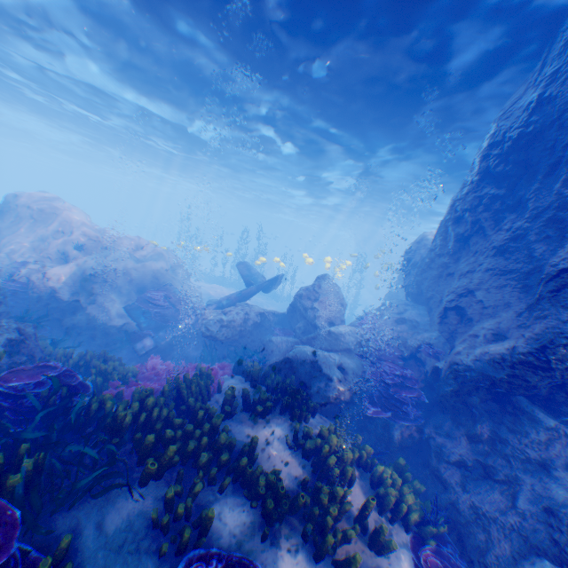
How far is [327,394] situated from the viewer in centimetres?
840

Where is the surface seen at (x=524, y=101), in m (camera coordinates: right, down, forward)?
(6.46, -4.89, 7.61)

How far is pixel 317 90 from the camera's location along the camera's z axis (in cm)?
1222

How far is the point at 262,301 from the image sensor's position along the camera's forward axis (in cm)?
3055

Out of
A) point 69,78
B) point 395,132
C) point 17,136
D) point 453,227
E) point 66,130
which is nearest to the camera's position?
point 453,227

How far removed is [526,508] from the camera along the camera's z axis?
5.38 metres

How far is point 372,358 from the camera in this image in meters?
10.6

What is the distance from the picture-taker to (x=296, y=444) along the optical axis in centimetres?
622

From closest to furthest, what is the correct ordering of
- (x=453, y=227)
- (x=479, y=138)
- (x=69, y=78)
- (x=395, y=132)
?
(x=453, y=227), (x=479, y=138), (x=395, y=132), (x=69, y=78)

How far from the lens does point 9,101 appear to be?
25422 millimetres

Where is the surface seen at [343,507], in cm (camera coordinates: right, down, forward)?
(105, 397, 505)

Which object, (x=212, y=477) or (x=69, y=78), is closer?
(x=212, y=477)

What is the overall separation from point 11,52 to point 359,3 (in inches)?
778

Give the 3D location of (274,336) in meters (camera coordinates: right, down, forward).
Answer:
(-0.43, 2.45, 13.20)

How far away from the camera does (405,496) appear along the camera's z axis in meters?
5.60

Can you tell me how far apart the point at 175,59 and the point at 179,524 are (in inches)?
634

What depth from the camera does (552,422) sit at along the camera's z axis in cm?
592

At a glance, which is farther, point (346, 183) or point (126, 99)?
point (346, 183)

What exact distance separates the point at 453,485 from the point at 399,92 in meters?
12.8

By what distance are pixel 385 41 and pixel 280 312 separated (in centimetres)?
1249

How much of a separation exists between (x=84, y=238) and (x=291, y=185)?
20630 millimetres

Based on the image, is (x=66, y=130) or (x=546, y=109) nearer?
(x=546, y=109)

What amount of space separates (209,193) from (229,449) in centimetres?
5250
